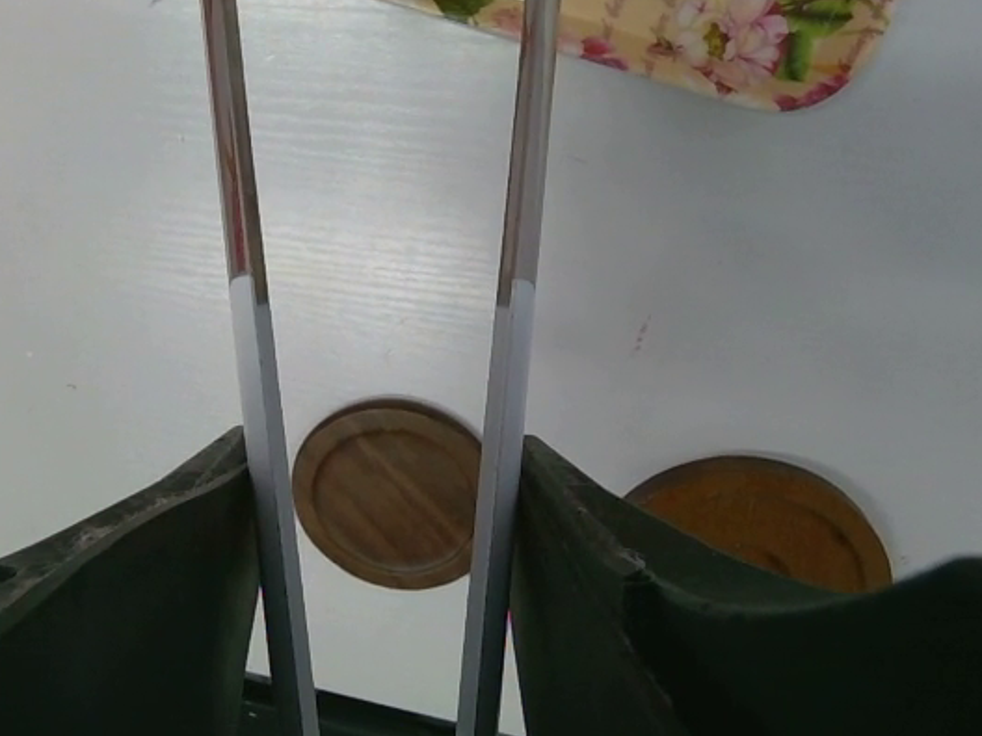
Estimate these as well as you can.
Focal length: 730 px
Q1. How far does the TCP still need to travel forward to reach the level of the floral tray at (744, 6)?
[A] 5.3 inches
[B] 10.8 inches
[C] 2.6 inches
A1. [A]

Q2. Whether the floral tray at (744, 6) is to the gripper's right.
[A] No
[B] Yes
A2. [B]

